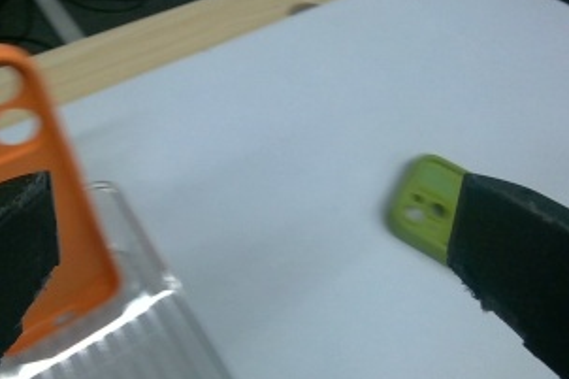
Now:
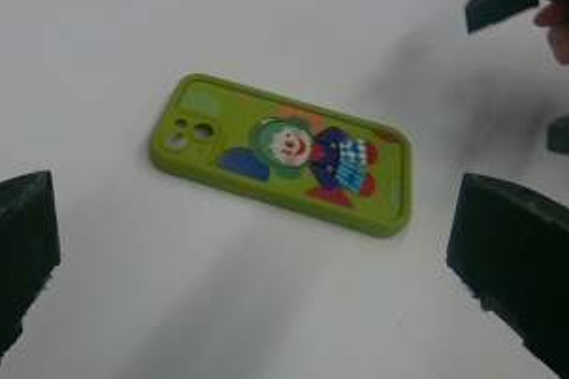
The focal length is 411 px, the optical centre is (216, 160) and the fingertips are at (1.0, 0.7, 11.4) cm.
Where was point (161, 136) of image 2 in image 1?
[399, 207]
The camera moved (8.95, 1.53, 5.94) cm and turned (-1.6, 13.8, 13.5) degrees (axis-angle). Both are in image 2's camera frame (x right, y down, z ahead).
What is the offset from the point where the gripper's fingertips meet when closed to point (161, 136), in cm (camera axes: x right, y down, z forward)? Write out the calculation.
In image 1: (399, 207)
Lens distortion: small
With the camera's turn undone = (399, 207) rotated by (1.6, -13.8, -13.5) degrees = (295, 163)
Disparity in x = 295 − 161 = 134 px
Pixels from centre = 295 − 216 = 79 px
Depth = (focal length × move right − pixels from centre × move ahead) ÷ disparity = (411 × 8.95 − 79 × 5.94) ÷ 134 = (3678.45 − 469.26) ÷ 134 = 3209.19 ÷ 134 = 23.9 cm
Right of the camera = (x − centre x) × depth ÷ focal length = (161 − 216) × 23.9 ÷ 411 = -3.2 cm
Down from the camera = (y − centre y) × depth ÷ focal length = (136 − 160) × 23.9 ÷ 411 = -1.4 cm
From the fingertips = (right, down, depth) − fingertips = (-3.2, -1.4, 23.9) − (1.0, 0.7, 11.4) = (-4.2, -2.1, 12.5) cm
Between the fingers? no
